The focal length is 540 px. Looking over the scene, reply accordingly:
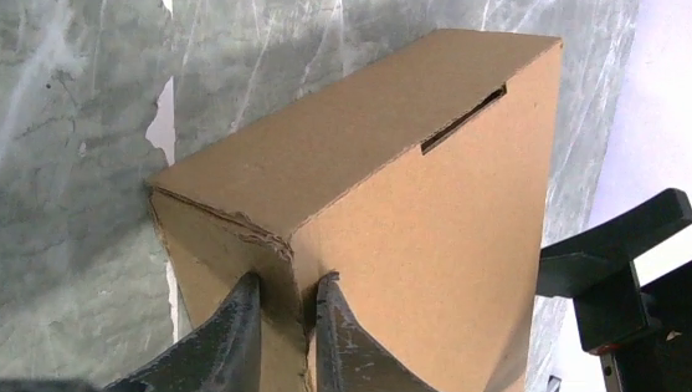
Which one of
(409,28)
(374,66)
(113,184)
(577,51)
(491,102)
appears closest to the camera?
(113,184)

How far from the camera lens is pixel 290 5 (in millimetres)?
192

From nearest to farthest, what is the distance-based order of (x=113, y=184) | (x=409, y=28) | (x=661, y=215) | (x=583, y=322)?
1. (x=113, y=184)
2. (x=409, y=28)
3. (x=661, y=215)
4. (x=583, y=322)

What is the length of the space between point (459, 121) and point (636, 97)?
58.5 centimetres

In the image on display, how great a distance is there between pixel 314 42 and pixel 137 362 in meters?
0.132

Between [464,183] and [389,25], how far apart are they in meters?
0.087

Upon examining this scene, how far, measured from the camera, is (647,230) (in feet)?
0.993

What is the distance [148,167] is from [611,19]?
1.661 ft

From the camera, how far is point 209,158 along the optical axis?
0.168m

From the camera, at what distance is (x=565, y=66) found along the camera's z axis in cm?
45.2

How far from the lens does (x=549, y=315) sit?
0.635 m

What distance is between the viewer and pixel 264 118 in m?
0.193

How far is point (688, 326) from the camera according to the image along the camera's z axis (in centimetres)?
29.3

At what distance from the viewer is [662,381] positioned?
0.285 meters

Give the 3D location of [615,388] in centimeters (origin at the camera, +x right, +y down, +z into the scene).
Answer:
(15.8, 11.3, 31.6)

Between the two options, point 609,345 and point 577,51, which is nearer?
point 609,345

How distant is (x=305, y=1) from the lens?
19.8 cm

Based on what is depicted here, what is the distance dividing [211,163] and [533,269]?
200mm

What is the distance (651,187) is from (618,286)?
414 millimetres

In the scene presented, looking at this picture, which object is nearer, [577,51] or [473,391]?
[473,391]

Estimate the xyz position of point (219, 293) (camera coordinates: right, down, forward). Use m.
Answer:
(-0.039, 0.029, 0.160)

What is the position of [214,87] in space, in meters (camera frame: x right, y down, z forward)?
(-0.043, -0.035, 0.174)

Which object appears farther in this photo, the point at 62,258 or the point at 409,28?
the point at 409,28
